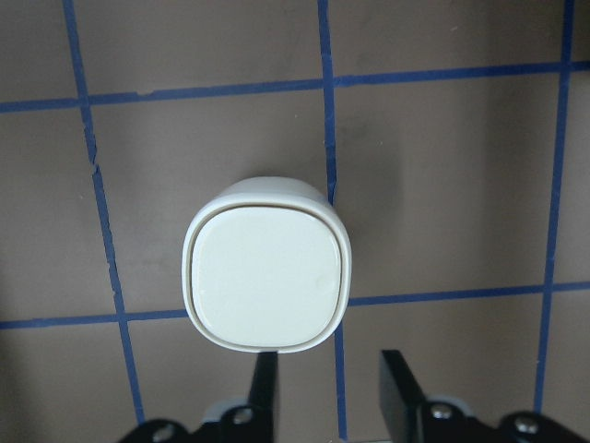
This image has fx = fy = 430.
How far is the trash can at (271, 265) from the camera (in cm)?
32.8
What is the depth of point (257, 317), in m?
0.334
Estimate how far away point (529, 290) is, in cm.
47.7
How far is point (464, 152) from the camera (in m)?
0.438
